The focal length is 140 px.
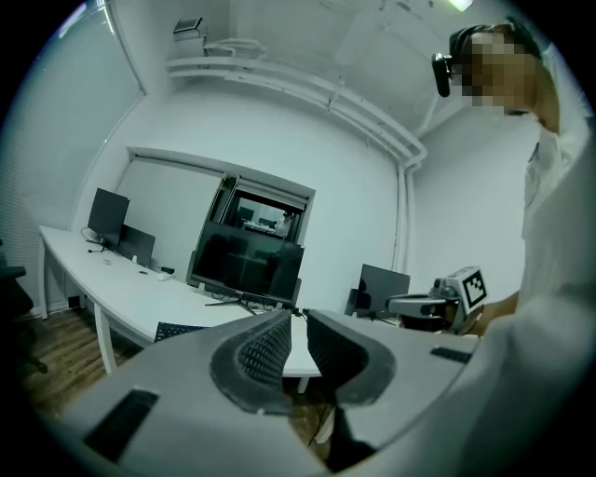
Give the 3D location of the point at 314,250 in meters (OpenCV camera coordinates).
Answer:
(0.131, 0.095, 1.166)

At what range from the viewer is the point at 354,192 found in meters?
1.386

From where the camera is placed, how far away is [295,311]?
0.839m

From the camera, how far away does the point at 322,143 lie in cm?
138.7

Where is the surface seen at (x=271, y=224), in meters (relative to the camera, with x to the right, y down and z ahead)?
(-0.283, -0.154, 1.442)

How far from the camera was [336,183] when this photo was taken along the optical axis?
52.73 inches

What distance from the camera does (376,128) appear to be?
4.311 feet

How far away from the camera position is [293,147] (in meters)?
1.277

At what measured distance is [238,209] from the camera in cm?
136.8

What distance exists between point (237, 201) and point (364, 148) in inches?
67.90

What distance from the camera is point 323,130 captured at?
1429 mm

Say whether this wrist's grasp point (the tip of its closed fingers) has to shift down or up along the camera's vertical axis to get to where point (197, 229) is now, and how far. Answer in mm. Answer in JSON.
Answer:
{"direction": "up", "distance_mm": 135}

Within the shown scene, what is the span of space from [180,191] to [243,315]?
128.0 cm

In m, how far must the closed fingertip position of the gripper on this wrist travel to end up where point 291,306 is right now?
0.871

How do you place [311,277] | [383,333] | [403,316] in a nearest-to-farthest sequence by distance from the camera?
[383,333], [403,316], [311,277]

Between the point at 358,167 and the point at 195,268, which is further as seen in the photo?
the point at 358,167

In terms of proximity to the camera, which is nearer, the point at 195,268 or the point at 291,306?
the point at 195,268

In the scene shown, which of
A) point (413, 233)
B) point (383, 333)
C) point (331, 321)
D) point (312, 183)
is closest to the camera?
point (383, 333)

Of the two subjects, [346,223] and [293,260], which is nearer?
[293,260]

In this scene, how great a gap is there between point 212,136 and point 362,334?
1.712m

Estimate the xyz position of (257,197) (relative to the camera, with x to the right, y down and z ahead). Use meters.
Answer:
(-0.420, -0.419, 1.375)

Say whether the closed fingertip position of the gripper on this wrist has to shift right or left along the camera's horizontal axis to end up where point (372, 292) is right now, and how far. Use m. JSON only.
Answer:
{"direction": "right", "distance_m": 0.578}

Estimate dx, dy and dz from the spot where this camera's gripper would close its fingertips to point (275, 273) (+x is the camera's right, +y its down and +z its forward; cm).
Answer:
(-14.6, 15.1, 69.8)

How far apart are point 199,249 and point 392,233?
1838 millimetres

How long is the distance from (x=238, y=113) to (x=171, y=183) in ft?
3.450

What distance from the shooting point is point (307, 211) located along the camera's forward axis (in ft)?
4.394

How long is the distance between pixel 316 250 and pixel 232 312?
773 millimetres
